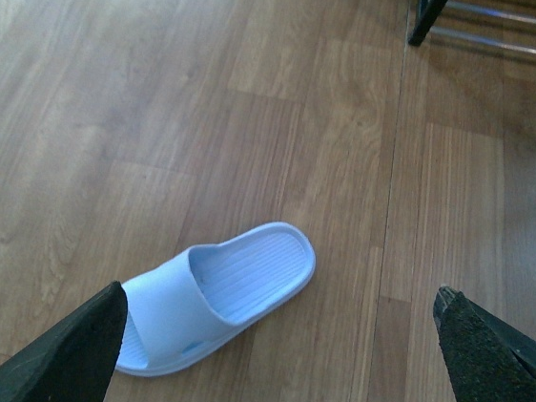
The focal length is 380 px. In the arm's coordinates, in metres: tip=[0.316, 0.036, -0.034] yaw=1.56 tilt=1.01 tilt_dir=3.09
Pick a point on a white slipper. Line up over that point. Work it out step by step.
White slipper: pixel (191, 305)
Spot straight below the gripper: (222, 382)
Gap right in the image ~ -0.035 m
Gap up in the image ~ 0.061 m
Image right, in the arm's axes = (cos(yaw), sin(yaw)) = (cos(1.56), sin(1.56)) = (0.011, 1.000)
Image up, in the arm's axes = (-sin(yaw), cos(yaw)) = (-1.000, 0.011)
Move = gap right * image right + gap up * image up = -0.035 * (0.011, 1.000) + 0.061 * (-1.000, 0.011) = (-0.061, -0.034) m
Goal = tip + move = (0.316, 0.036) + (-0.061, -0.034) = (0.255, 0.002) m
Length of the move = sqrt((-0.061)**2 + (-0.034)**2) = 0.070 m
Lined up to begin with (within 0.02 m)? 0.070 >= 0.02, so no
